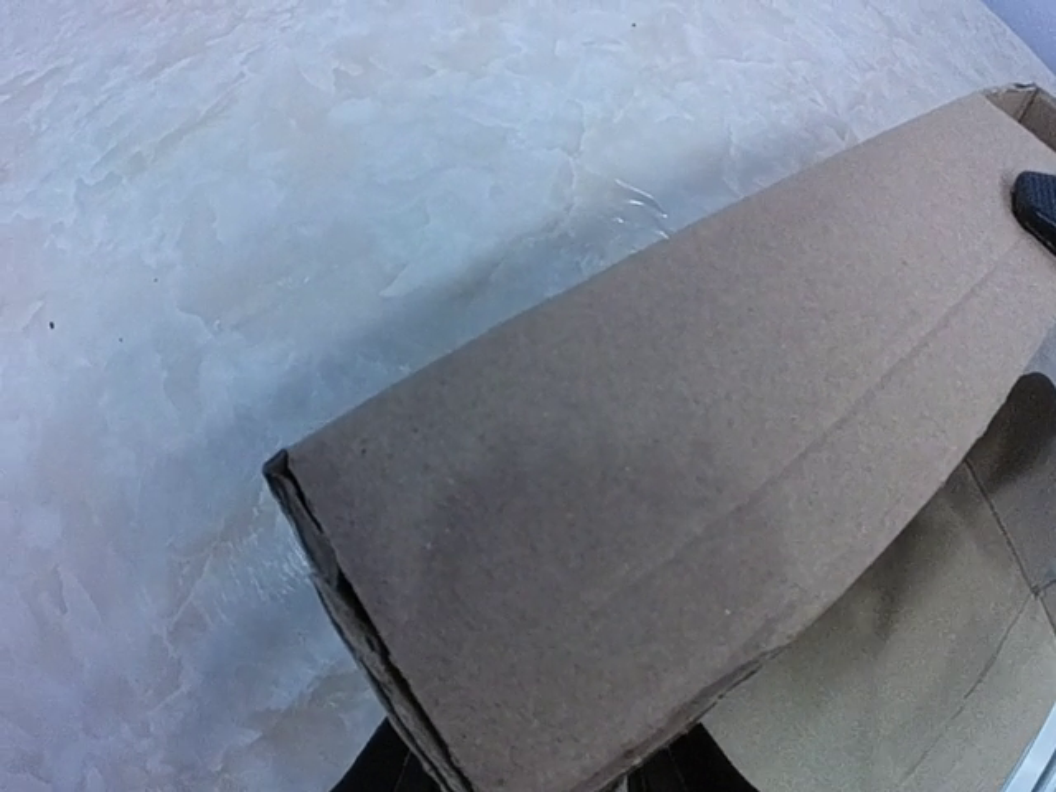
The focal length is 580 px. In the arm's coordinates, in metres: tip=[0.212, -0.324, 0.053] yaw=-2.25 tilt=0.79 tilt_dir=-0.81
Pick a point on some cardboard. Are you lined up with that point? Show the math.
Cardboard: pixel (573, 528)
Where the gripper would land if it went straight down: (537, 685)
Error right in the picture: about -0.002 m
Error up in the picture: about 0.024 m
Picture right, in the arm's axes = (cos(yaw), sin(yaw)) = (cos(-2.25), sin(-2.25)) = (-0.628, -0.778)
Picture up, in the arm's axes = (-sin(yaw), cos(yaw)) = (0.778, -0.628)
Move = error right * picture right + error up * picture up = -0.002 * (-0.628, -0.778) + 0.024 * (0.778, -0.628) = (0.020, -0.014) m
Goal = tip + move = (0.212, -0.324) + (0.020, -0.014) = (0.232, -0.338) m
Distance to move = sqrt(0.020^2 + (-0.014)^2) = 0.024 m
Lined up (within 0.02 m)? 0.024 >= 0.02, so no
